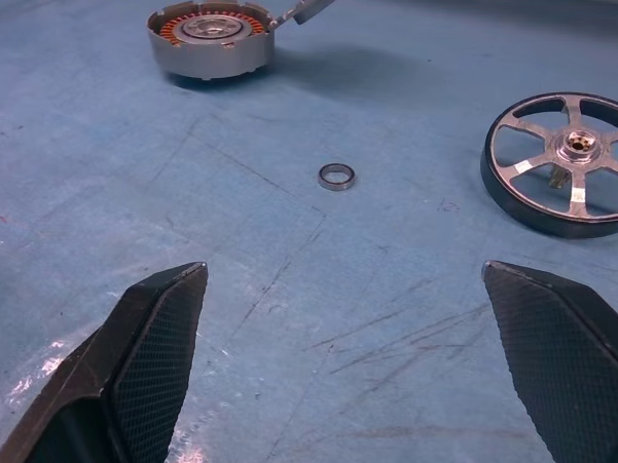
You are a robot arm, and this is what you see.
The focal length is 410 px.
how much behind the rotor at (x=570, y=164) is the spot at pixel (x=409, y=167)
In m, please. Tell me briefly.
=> 0.038 meters, approximately.
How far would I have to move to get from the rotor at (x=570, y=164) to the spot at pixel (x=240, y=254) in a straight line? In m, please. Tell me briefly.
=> Around 0.179 meters, point to point.
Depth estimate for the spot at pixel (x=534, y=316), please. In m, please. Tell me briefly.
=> It's 0.083 meters away.
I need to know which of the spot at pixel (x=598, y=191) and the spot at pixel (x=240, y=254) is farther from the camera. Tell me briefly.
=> Looks like the spot at pixel (x=598, y=191).
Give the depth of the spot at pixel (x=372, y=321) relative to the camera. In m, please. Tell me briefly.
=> 0.178 meters, roughly.
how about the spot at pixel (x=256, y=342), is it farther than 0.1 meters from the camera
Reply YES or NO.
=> YES
